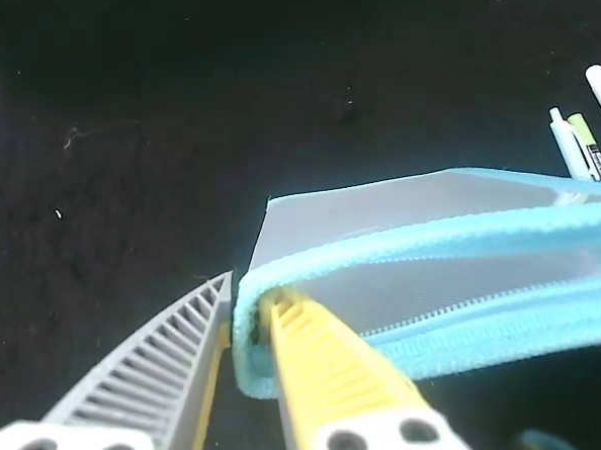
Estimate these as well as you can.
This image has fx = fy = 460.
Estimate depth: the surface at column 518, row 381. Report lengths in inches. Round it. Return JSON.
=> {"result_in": 10}
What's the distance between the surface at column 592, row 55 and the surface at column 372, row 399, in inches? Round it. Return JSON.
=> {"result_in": 14}
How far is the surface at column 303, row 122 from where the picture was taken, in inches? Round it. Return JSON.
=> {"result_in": 14}
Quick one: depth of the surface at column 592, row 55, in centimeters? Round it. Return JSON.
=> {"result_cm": 34}
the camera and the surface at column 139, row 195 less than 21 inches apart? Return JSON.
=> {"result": true}
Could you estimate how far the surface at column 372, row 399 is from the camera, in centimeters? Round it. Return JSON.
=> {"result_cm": 8}
